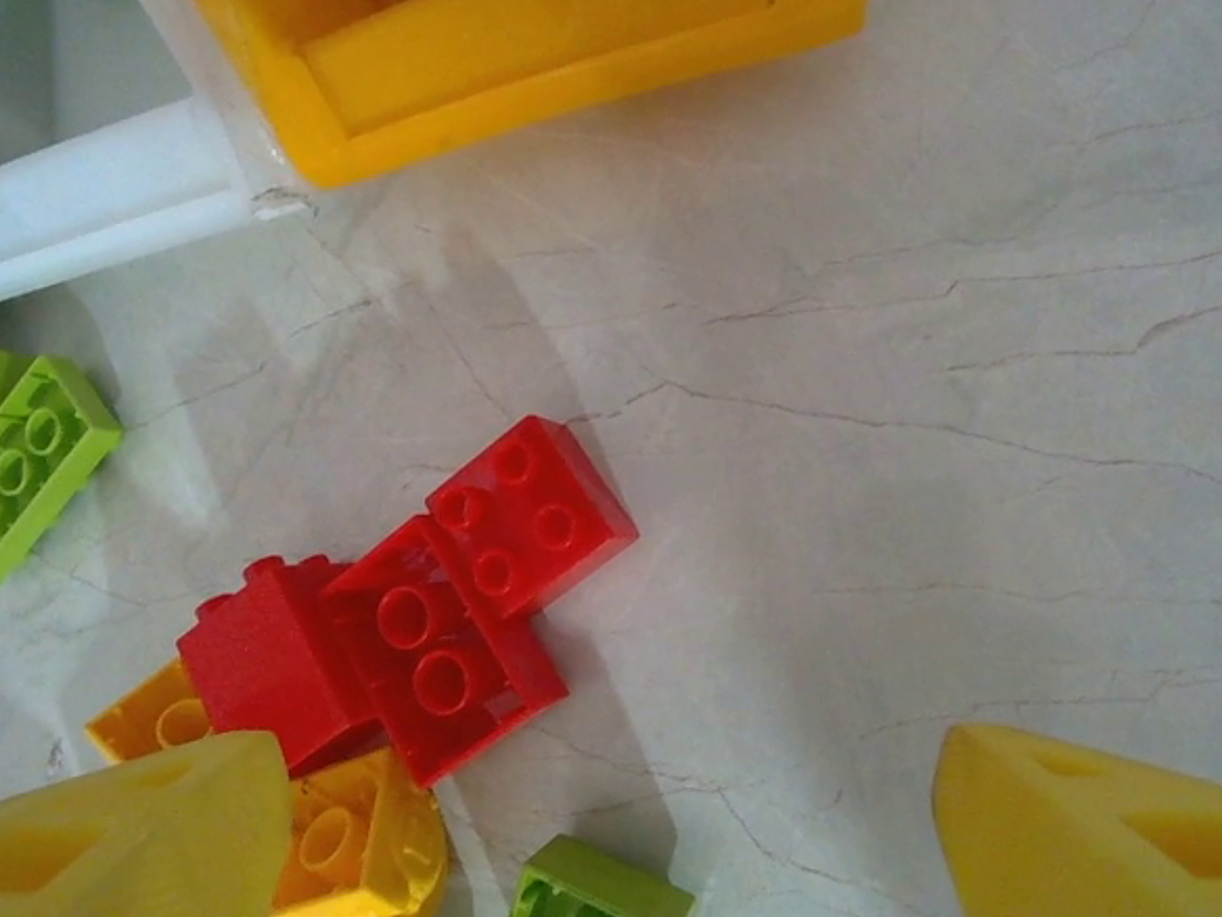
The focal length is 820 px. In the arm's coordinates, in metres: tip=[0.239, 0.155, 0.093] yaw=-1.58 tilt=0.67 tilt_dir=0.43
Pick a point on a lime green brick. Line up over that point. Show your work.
Lime green brick: pixel (49, 436)
Spot straight below the gripper: (736, 680)
Offset right in the picture ≈ -0.194 m
Offset up in the picture ≈ 0.063 m
Picture right, in the arm's axes = (cos(yaw), sin(yaw)) = (cos(-1.58), sin(-1.58)) = (-0.009, -1.000)
Picture up, in the arm's axes = (-sin(yaw), cos(yaw)) = (1.000, -0.009)
Move = offset right × picture right + offset up × picture up = -0.194 × (-0.009, -1.000) + 0.063 × (1.000, -0.009) = (0.065, 0.193) m
Goal = tip + move = (0.239, 0.155) + (0.065, 0.193) = (0.304, 0.348) m
Length of the move = √(0.065² + 0.193²) = 0.204 m
Lined up already (within 0.02 m)? 0.204 ≥ 0.02, so no
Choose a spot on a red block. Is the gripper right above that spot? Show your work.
Red block: pixel (532, 520)
Spot straight below the gripper: (736, 680)
Offset right in the picture ≈ -0.036 m
Offset up in the picture ≈ 0.034 m
Picture right, in the arm's axes = (cos(yaw), sin(yaw)) = (cos(-1.58), sin(-1.58)) = (-0.009, -1.000)
Picture up, in the arm's axes = (-sin(yaw), cos(yaw)) = (1.000, -0.009)
Move = offset right × picture right + offset up × picture up = -0.036 × (-0.009, -1.000) + 0.034 × (1.000, -0.009) = (0.034, 0.036) m
Goal = tip + move = (0.239, 0.155) + (0.034, 0.036) = (0.273, 0.191) m
Length of the move = √(0.034² + 0.036²) = 0.050 m
Lined up (within 0.02 m)? 0.050 ≥ 0.02, so no
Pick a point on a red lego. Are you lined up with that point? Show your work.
Red lego: pixel (262, 658)
Spot straight below the gripper: (736, 680)
Offset right in the picture ≈ -0.094 m
Offset up in the picture ≈ 0.005 m
Picture right, in the arm's axes = (cos(yaw), sin(yaw)) = (cos(-1.58), sin(-1.58)) = (-0.009, -1.000)
Picture up, in the arm's axes = (-sin(yaw), cos(yaw)) = (1.000, -0.009)
Move = offset right × picture right + offset up × picture up = -0.094 × (-0.009, -1.000) + 0.005 × (1.000, -0.009) = (0.006, 0.094) m
Goal = tip + move = (0.239, 0.155) + (0.006, 0.094) = (0.245, 0.249) m
Length of the move = √(0.006² + 0.094²) = 0.094 m
Lined up (within 0.02 m)? 0.094 ≥ 0.02, so no
